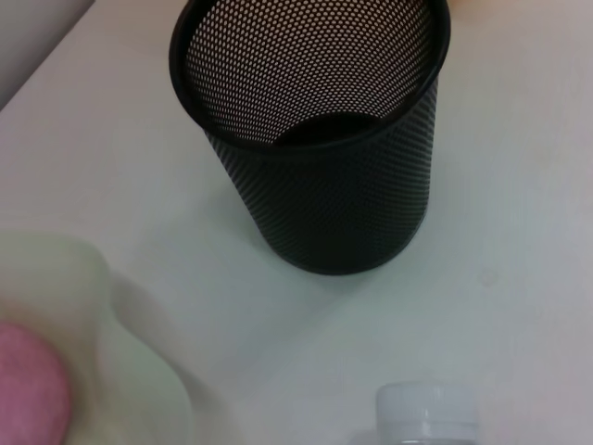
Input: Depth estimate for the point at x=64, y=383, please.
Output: About 22.4 cm.
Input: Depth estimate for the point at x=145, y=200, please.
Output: About 28.1 cm.
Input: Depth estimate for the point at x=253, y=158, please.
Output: About 16.2 cm.
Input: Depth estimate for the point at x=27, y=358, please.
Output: About 21.3 cm.
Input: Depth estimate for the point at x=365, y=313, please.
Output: About 23.6 cm.
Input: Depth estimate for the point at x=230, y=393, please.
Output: About 23.3 cm.
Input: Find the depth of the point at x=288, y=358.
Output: 23.4 cm.
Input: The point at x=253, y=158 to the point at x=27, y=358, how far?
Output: I'd say 12.3 cm.
